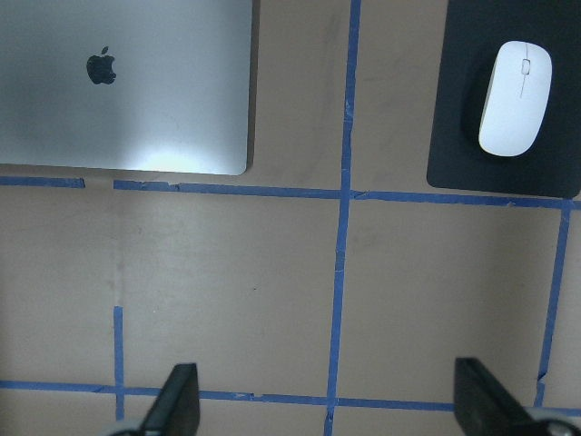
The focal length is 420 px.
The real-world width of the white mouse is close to 0.06m.
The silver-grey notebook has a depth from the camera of 0.44m.
